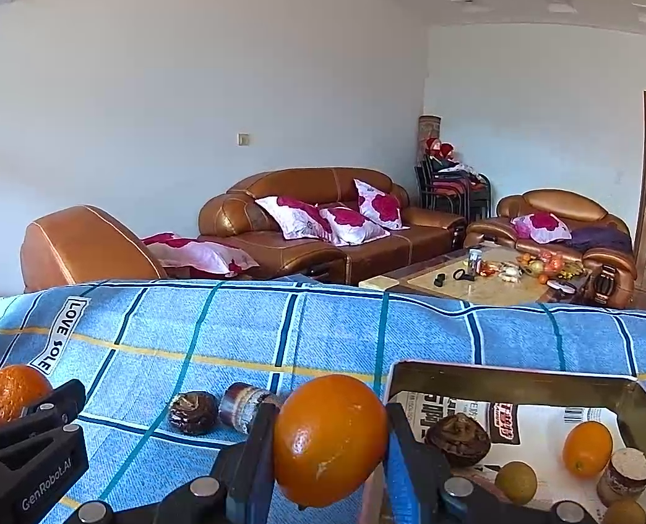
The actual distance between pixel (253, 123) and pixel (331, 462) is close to 114 in.
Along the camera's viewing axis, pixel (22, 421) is 4 in out.
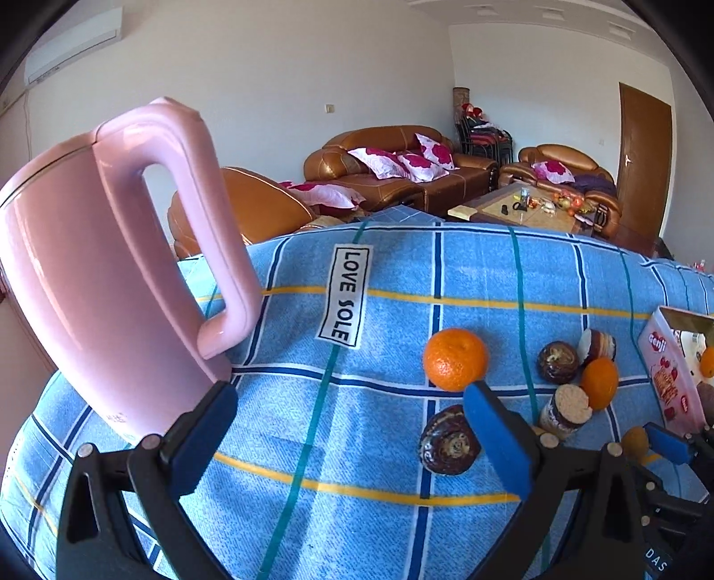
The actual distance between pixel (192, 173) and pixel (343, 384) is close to 6 in.
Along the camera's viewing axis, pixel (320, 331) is 9 in out.
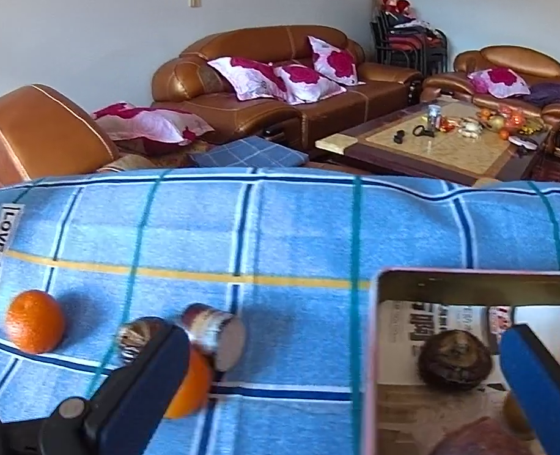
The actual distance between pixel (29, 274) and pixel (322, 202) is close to 10 in.
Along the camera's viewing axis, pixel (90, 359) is 8 in out.
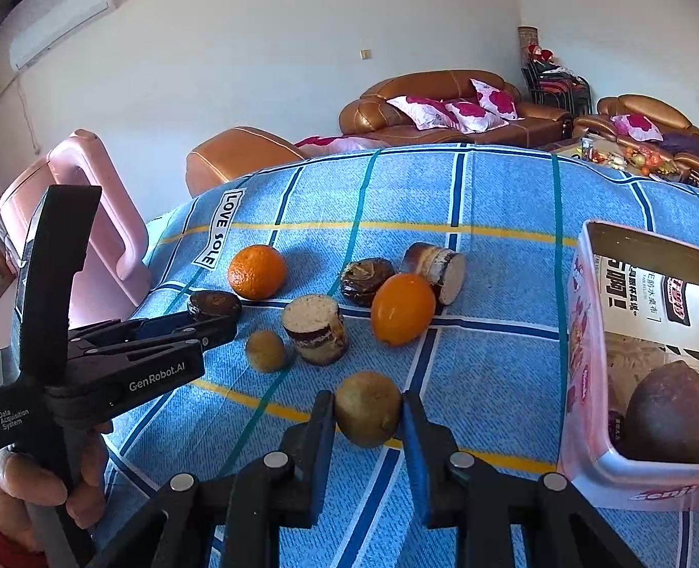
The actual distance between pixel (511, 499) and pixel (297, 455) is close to 2 in.
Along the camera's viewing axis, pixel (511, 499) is 2 in out.
